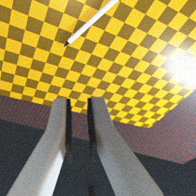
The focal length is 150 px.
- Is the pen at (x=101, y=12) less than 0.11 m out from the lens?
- no
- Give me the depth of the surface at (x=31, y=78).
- Maybe 0.282 m.
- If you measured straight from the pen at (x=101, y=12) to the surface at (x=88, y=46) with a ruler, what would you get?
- That's roughly 0.060 m.
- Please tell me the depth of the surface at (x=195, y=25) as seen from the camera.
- Approximately 0.262 m.
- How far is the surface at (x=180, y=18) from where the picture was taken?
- Close to 0.248 m.
